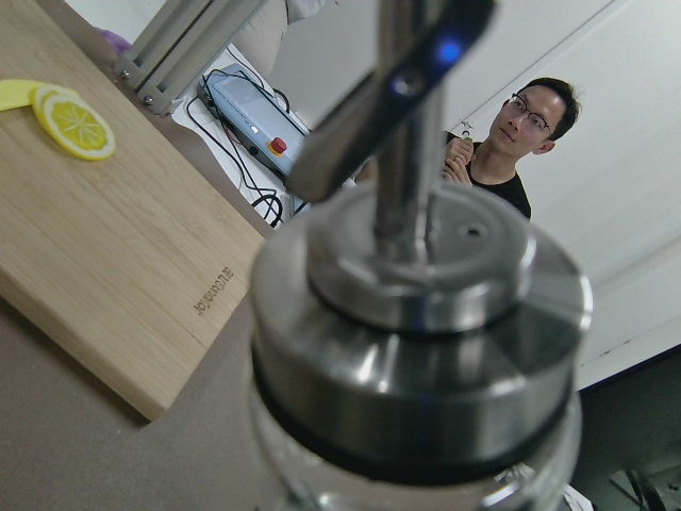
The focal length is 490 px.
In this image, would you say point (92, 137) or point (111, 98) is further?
point (111, 98)

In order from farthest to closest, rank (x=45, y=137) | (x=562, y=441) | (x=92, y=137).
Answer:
(x=92, y=137)
(x=45, y=137)
(x=562, y=441)

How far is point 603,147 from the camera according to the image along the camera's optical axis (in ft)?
7.131

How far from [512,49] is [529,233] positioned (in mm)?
2235

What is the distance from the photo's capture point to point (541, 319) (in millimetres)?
131

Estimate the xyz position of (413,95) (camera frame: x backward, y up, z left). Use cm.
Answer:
(-10.2, 3.3, -1.5)

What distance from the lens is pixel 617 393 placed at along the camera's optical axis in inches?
24.31

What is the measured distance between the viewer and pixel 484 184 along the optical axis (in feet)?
5.095

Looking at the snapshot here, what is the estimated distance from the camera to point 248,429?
1.192 ft

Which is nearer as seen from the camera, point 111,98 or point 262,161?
point 111,98

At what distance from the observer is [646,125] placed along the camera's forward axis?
6.903 ft

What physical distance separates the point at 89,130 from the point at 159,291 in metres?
0.144

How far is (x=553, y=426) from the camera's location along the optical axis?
0.137m

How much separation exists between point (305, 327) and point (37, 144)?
319 millimetres

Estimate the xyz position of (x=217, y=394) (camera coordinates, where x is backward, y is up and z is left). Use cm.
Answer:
(-36.3, -10.4, 9.2)

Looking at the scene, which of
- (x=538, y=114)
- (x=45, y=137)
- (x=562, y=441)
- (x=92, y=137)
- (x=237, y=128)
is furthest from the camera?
(x=538, y=114)

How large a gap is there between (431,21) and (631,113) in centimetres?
240.7

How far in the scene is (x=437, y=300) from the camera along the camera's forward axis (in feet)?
0.384

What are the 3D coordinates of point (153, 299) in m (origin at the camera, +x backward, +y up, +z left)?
(-0.347, -0.032, 0.133)

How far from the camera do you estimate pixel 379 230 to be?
0.425 feet

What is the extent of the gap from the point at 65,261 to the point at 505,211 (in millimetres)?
277

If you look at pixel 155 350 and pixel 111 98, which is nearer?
pixel 155 350

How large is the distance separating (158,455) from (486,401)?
249 mm
